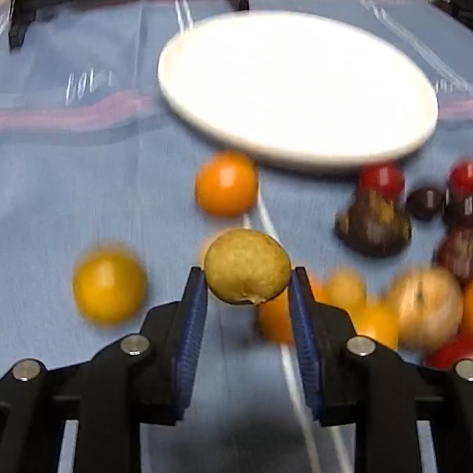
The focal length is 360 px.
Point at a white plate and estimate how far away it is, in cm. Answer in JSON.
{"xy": [290, 87], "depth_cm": 33.6}
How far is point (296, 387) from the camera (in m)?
0.157
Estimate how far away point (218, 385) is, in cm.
15.5
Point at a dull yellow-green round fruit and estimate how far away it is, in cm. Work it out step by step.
Position in the image: (247, 266)
Edge pixels: (203, 266), (291, 266)
Size in pixels = 291 - 203 = 88 px
True size ~ 2.8 cm
Depth = focal length * true size / size in pixels = 360 * 2.8 / 88 = 11.5 cm
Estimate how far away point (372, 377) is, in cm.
6.3
